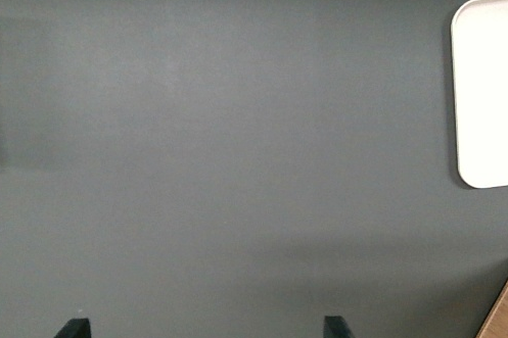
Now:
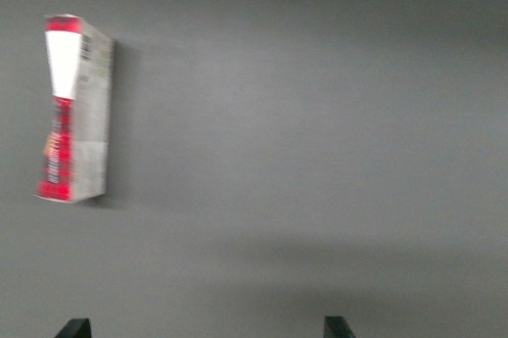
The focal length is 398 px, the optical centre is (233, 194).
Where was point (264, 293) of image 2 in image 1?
[135, 236]
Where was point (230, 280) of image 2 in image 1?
[104, 227]
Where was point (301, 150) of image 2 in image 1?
[150, 103]
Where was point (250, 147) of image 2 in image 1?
[106, 105]
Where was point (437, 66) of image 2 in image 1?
[260, 18]
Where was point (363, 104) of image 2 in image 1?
[200, 57]
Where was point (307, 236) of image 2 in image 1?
[166, 181]
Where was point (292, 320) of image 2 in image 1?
[163, 258]
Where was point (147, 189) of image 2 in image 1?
[19, 152]
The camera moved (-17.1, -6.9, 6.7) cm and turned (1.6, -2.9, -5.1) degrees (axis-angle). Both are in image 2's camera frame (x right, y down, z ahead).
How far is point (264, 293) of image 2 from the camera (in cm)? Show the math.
Match in image 1: (135, 236)
Lens distortion: small
Without the rotation = (135, 236) rotated by (-1.6, 2.9, 5.1) degrees = (152, 239)
Shift in x = 152 - 264 = -112 px
Pixels from centre = 152 - 233 = -81 px
Depth = (focal length · move right - pixels from centre · move ahead) / shift = (398 · (-17.1) - (-81) · 6.7) / (-112) = (-6805.8 - (-542.7)) / (-112) = -6263.1 / (-112) = 55.9 cm
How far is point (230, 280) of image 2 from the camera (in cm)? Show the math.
Match in image 1: (104, 227)
Lens distortion: small
Without the rotation = (104, 227) rotated by (-1.6, 2.9, 5.1) degrees = (123, 227)
Shift in x = 123 - 230 = -107 px
Pixels from centre = 123 - 233 = -110 px
Depth = (focal length · move right - pixels from centre · move ahead) / shift = (398 · (-17.1) - (-110) · 6.7) / (-107) = (-6805.8 - (-737)) / (-107) = -6068.8 / (-107) = 56.7 cm
